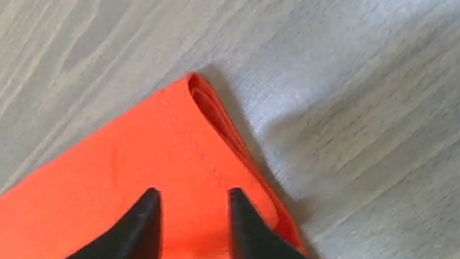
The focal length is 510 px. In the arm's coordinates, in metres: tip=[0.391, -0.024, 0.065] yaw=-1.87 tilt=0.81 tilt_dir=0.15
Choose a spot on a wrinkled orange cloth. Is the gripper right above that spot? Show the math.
Wrinkled orange cloth: at (177, 145)
Where the gripper would land: (242, 172)
Error right in the picture ≈ -0.026 m
Error up in the picture ≈ 0.009 m
Picture right, in the arm's axes = (cos(yaw), sin(yaw)) = (cos(-1.87), sin(-1.87)) = (-0.295, -0.956)
Picture up, in the arm's axes = (-sin(yaw), cos(yaw)) = (0.956, -0.295)
Move = error right × picture right + error up × picture up = -0.026 × (-0.295, -0.956) + 0.009 × (0.956, -0.295) = (0.016, 0.022) m
New position = tip + move = (0.391, -0.024) + (0.016, 0.022) = (0.407, -0.002) m
Distance to move = √(0.016² + 0.022²) = 0.027 m
Lined up (within 0.02 m)? 0.027 ≥ 0.02, so no
